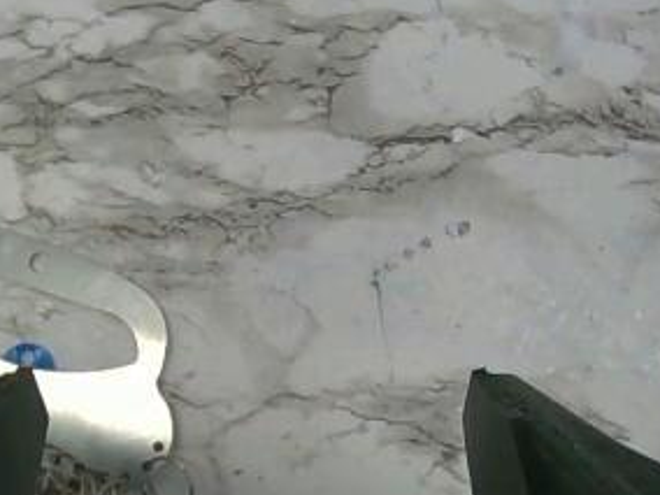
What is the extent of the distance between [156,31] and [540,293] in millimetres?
186

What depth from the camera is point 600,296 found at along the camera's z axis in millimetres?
351

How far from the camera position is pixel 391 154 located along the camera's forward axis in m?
0.362

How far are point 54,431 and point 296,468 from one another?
9.7cm

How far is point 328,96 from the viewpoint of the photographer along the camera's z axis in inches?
14.40

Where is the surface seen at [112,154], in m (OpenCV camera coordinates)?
(-0.088, -0.038, 0.367)

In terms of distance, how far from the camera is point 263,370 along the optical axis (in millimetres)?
353

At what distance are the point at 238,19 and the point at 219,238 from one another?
9.0cm

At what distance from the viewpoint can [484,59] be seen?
365 mm

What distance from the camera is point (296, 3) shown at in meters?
0.372

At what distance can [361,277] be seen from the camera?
35.6 cm

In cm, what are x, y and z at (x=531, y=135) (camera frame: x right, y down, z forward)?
(7.8, -4.3, 36.0)

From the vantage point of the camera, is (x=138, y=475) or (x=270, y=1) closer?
(x=138, y=475)

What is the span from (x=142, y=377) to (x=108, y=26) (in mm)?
145

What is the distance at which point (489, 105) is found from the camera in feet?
1.189

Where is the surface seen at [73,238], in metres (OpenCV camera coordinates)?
(-0.104, -0.004, 0.363)

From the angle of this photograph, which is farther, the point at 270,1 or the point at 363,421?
the point at 270,1

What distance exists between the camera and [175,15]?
374 millimetres

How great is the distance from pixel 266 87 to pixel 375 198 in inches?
2.49

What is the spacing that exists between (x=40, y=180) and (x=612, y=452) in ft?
1.011
